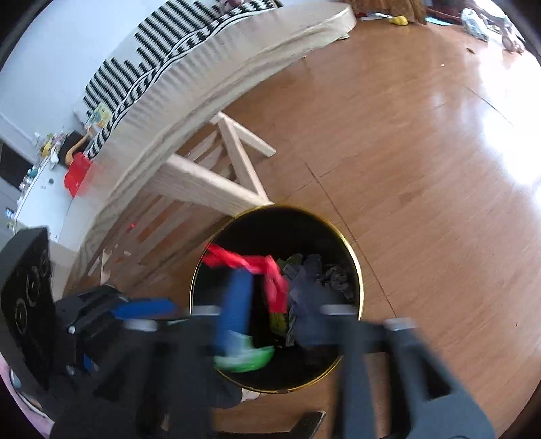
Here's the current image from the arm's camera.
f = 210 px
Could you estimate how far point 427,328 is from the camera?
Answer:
33.0 centimetres.
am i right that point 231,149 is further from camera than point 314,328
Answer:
Yes.
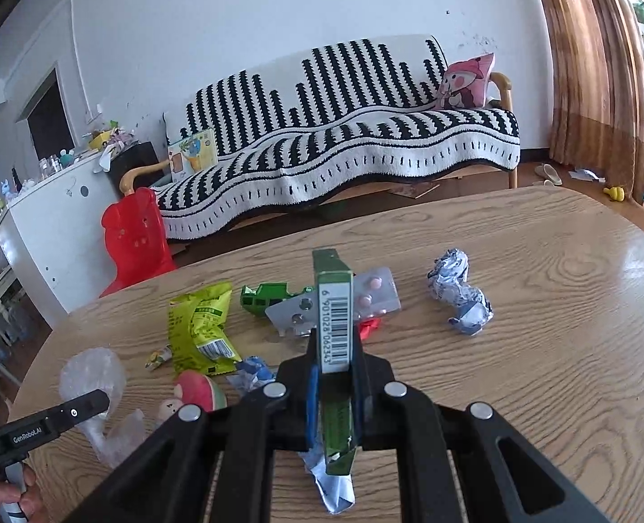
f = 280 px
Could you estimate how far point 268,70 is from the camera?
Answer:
120.6 centimetres.
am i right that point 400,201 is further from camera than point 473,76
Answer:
Yes.
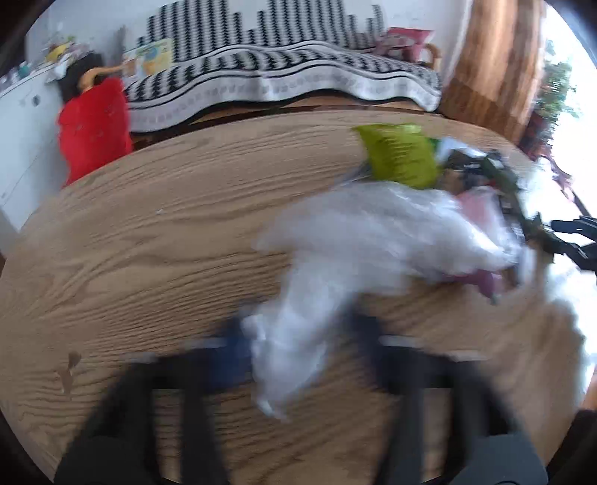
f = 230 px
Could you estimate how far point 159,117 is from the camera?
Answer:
62.6 centimetres.
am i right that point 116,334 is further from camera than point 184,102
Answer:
No.
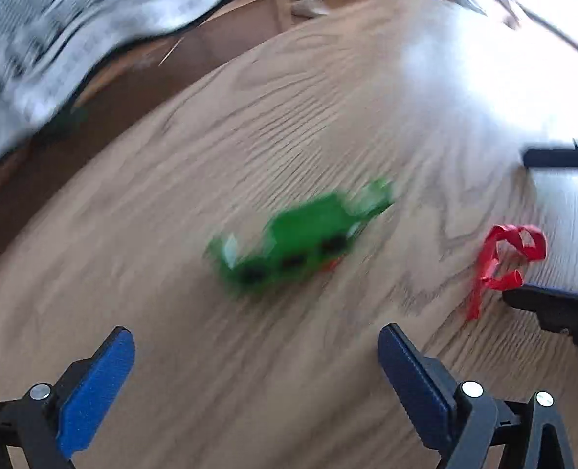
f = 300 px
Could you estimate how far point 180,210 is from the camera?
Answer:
12.7 centimetres.
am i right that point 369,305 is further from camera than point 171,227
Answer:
No.
